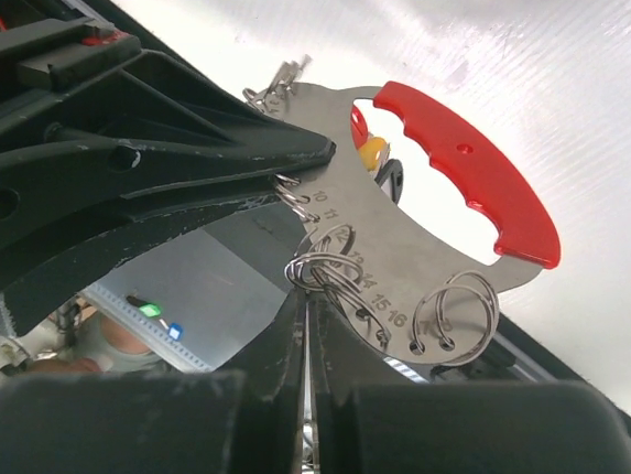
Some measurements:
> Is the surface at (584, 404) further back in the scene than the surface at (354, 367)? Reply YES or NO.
NO.
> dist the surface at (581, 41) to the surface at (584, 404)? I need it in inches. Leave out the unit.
9.0
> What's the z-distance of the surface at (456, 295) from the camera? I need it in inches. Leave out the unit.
5.7
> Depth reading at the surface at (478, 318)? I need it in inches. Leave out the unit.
5.5
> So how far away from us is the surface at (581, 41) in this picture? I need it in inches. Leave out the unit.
8.1
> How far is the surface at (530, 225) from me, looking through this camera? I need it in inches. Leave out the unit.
6.0
